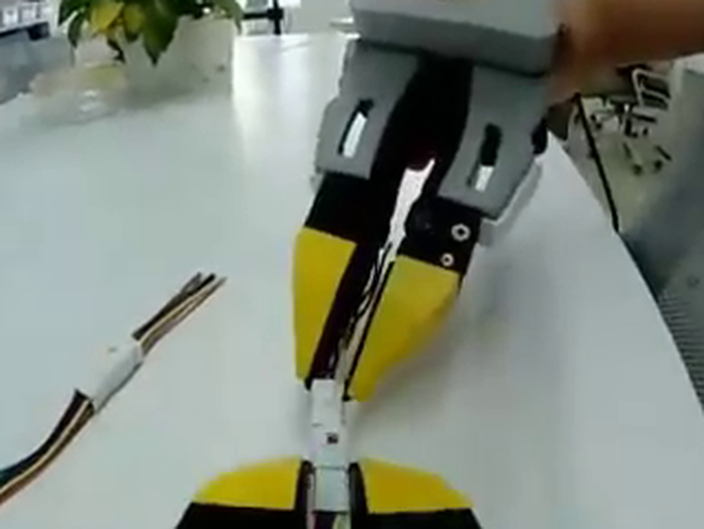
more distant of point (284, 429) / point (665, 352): point (665, 352)
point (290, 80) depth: 71 centimetres
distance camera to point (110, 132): 49 centimetres
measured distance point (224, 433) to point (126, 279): 12 centimetres
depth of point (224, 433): 15 centimetres
